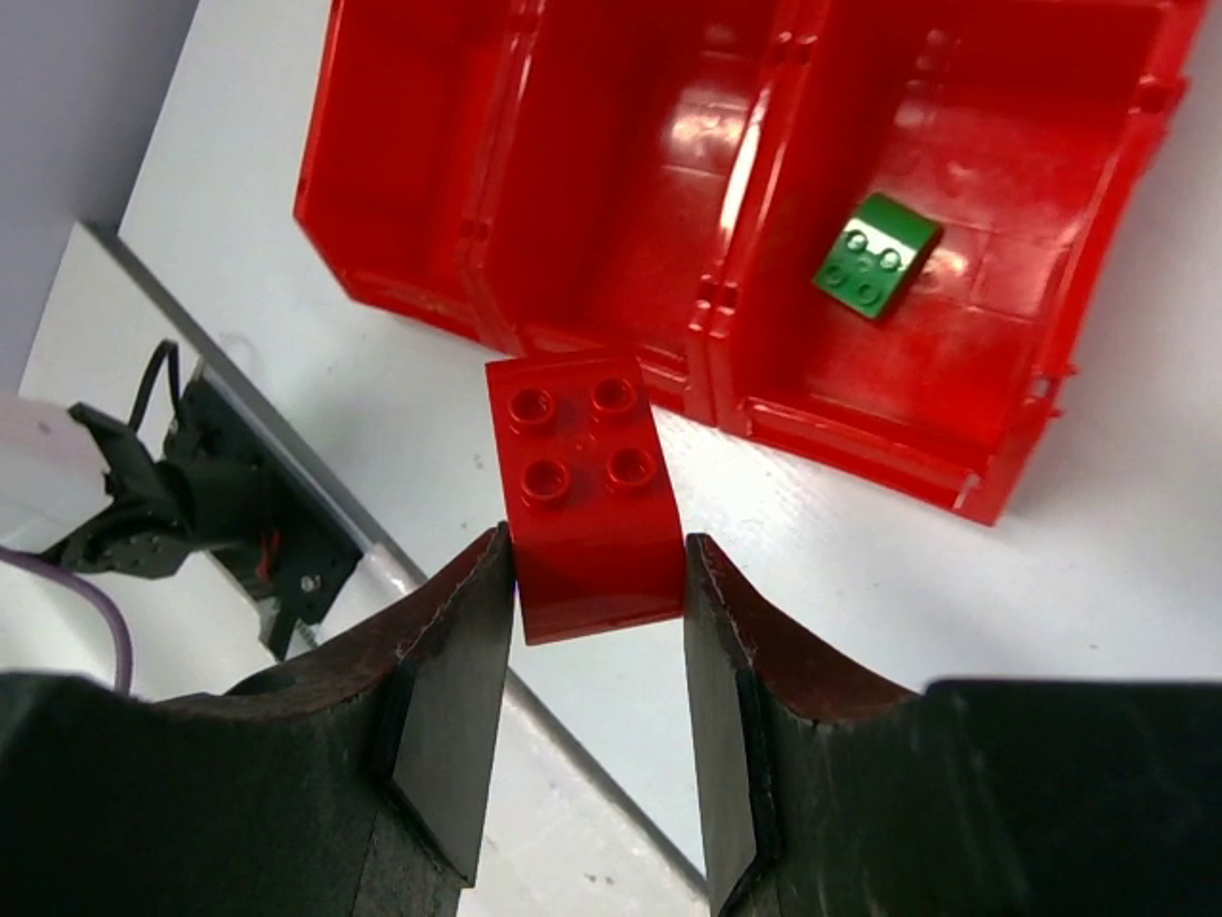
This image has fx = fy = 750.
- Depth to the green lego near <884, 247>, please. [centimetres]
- It's roughly 30.7 centimetres from the lens.
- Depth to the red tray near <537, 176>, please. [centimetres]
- It's roughly 33.9 centimetres from the lens.
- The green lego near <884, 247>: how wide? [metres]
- Approximately 0.035 metres.
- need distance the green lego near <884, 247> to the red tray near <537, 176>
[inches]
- approx 6.1 inches
